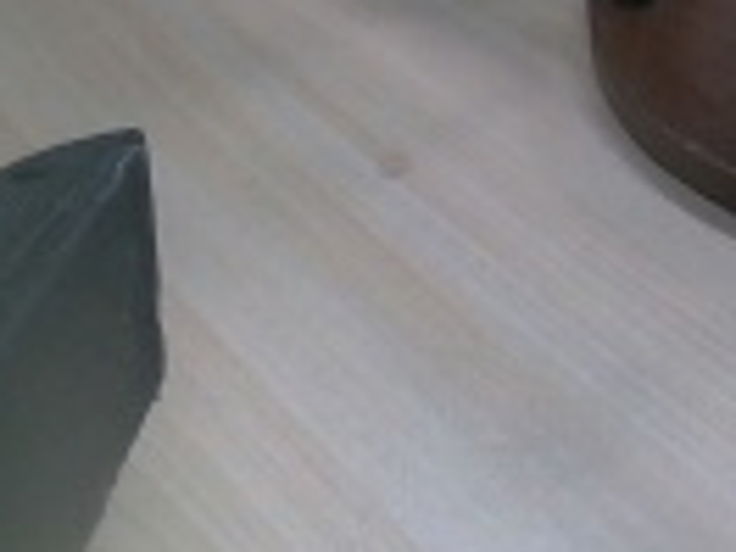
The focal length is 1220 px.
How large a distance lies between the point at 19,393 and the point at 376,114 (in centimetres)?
15.2

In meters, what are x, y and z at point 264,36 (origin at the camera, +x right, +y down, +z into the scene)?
(-0.020, -0.048, 0.241)

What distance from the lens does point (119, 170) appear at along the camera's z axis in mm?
91

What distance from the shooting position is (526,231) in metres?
0.196

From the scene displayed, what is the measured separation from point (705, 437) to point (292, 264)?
0.073 metres

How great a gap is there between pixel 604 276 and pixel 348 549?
5.6cm

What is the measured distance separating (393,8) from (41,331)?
173mm

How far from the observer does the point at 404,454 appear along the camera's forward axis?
176 mm

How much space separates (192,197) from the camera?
216 millimetres

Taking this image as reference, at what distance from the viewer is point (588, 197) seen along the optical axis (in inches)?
7.79

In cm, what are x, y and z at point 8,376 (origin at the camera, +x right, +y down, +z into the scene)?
(-2.0, 0.6, 7.3)

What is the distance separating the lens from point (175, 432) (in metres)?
0.187

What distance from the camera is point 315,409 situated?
0.602 ft

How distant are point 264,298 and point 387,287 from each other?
0.066 ft

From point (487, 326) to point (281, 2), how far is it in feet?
0.311

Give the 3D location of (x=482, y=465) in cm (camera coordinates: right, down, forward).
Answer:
(1.6, 2.6, 17.2)

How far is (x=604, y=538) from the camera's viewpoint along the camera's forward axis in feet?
0.530

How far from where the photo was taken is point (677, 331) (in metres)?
0.179
